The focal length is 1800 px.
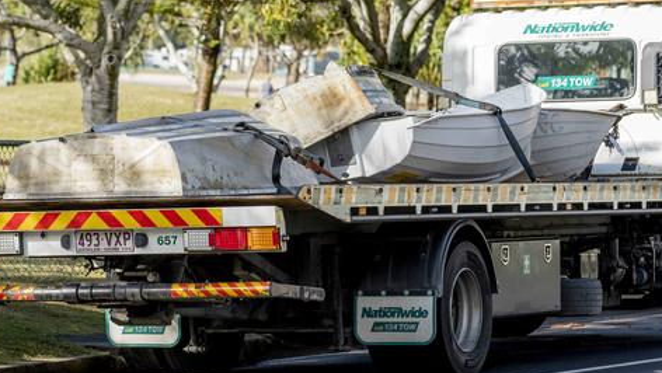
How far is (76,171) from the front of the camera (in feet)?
37.4

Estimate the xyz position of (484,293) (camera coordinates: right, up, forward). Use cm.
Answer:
(112, -78, 1307)

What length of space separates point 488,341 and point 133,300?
9.74 ft

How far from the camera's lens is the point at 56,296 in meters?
11.5

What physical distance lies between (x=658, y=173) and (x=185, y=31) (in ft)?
209

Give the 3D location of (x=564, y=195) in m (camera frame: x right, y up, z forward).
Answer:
(1.71, -0.07, 13.19)

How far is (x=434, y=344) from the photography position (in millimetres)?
12409

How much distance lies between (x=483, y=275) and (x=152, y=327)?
8.00 ft

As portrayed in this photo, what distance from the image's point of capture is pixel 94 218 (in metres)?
11.2

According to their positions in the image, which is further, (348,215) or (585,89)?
(585,89)

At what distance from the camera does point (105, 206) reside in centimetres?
1122

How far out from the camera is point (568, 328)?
59.1 feet

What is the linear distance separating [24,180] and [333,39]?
54.2 meters

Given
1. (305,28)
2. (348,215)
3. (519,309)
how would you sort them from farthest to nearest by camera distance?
(305,28) > (519,309) > (348,215)

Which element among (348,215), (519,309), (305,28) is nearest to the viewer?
(348,215)

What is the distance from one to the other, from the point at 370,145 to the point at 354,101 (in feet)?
1.07

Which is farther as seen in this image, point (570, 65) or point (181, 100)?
point (181, 100)

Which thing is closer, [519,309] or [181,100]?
[519,309]

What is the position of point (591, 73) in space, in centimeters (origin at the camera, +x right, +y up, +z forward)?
(231, 100, 1596)

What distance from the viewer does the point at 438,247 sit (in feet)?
40.8

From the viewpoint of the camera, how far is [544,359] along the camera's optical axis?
1454 centimetres

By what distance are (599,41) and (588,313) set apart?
2675 mm

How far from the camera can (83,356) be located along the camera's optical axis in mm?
13891
